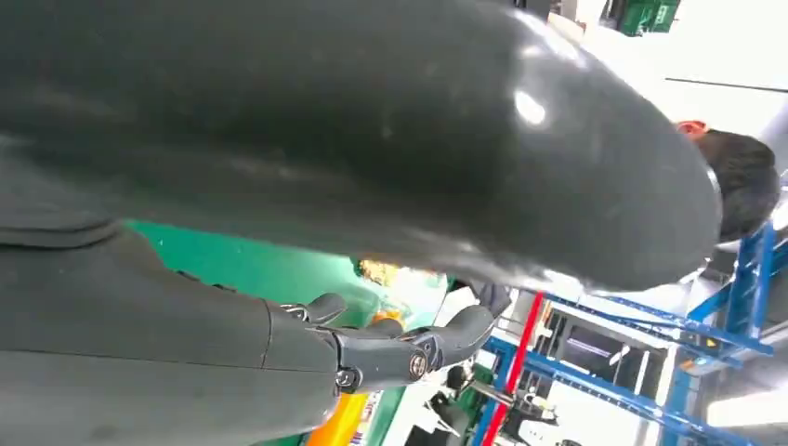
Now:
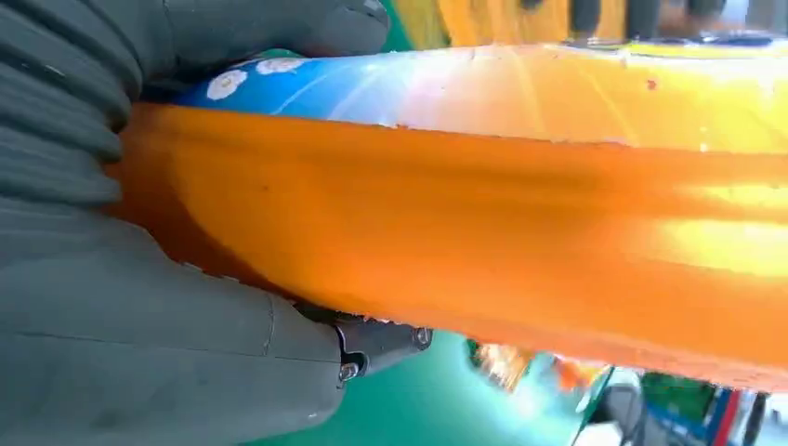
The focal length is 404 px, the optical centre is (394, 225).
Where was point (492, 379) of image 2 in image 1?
[375, 280]
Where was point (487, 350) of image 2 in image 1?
[370, 261]
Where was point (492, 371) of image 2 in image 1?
[375, 274]
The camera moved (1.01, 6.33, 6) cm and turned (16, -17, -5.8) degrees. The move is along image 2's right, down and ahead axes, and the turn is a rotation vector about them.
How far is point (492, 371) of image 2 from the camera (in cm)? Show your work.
In image 1: (375, 274)
Lens distortion: small
Corrected for the turn = (375, 274) rotated by (-16, 17, 5.8) degrees = (489, 404)
Disparity in y = 404 - 371 = 33 px
Pixels from centre = 404 - 225 = 179 px
Depth = (focal length * move down - pixels from centre * move ahead) / disparity = (404 * 6.33 - 179 * 6) / 33 = (2557.32 - 1074) / 33 = 1483.32 / 33 = 44.9 cm
